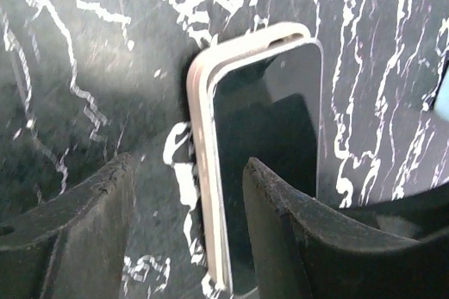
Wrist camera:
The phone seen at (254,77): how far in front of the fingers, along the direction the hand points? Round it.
Approximately 0.04 m.
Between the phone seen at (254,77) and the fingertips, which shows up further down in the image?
In the image, the fingertips appear further down.
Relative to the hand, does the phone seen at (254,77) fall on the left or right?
I'm going with right.
